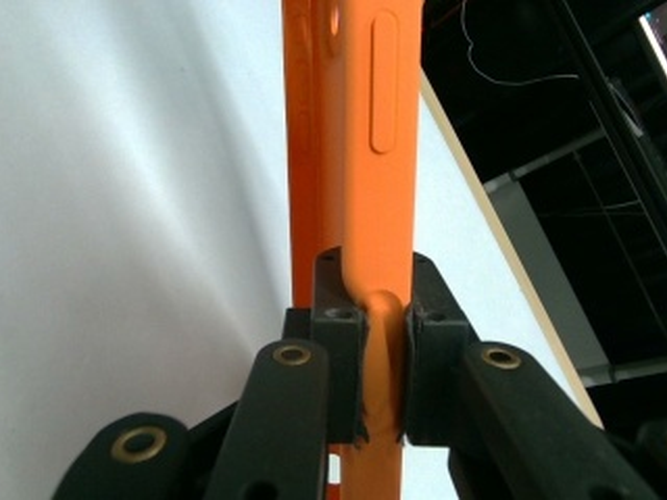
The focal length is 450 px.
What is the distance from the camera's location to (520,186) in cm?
154.4

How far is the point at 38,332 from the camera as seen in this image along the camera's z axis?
0.117 metres

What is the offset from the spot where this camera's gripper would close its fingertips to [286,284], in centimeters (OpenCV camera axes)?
(-2.6, 0.8, 7.5)

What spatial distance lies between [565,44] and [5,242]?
1.083 metres

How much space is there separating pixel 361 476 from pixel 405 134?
60 mm

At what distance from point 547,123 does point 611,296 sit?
611mm

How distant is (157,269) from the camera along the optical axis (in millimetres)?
149

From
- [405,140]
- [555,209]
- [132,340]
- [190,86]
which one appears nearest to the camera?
[405,140]

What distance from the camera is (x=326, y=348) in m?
0.073

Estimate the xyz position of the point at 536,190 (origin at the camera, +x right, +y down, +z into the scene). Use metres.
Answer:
(0.675, -0.198, 1.515)

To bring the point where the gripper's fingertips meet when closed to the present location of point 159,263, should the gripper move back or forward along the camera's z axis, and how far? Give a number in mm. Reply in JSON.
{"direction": "forward", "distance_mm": 38}

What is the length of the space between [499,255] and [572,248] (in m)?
1.317

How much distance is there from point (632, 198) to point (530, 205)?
0.293m

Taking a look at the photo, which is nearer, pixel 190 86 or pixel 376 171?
pixel 376 171

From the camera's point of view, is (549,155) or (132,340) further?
(549,155)

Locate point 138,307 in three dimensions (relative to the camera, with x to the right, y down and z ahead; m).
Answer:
(-0.061, 0.018, 0.139)

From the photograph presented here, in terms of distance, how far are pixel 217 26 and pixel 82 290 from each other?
0.503 feet

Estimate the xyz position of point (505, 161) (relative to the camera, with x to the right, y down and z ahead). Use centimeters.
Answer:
(56.1, -28.9, 148.7)

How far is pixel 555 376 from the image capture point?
358 millimetres

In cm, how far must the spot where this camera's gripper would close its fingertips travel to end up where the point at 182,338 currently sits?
6.8

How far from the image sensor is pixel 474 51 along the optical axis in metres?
1.381

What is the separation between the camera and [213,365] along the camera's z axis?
0.492 ft

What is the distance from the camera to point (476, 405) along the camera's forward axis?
0.063 m

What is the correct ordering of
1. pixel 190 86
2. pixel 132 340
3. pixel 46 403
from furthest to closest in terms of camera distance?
pixel 190 86 > pixel 132 340 > pixel 46 403

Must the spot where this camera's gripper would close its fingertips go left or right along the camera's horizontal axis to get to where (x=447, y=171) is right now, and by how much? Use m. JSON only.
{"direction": "right", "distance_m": 0.083}

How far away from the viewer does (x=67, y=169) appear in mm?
139

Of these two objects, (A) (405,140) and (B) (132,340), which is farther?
(B) (132,340)
